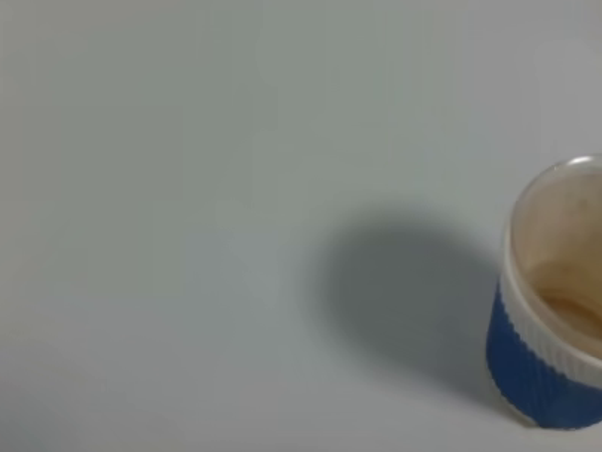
What distance is the spot at pixel column 427, row 299 from the camera at?

Depth: 42.9cm.

Give a pixel on the blue cup, and its distance along the optical axis in centimeters.

column 577, row 382, 34.1cm

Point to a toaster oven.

I can't see the toaster oven here.

Find the depth of the spot at pixel column 82, row 260.

It's 43.7cm away.

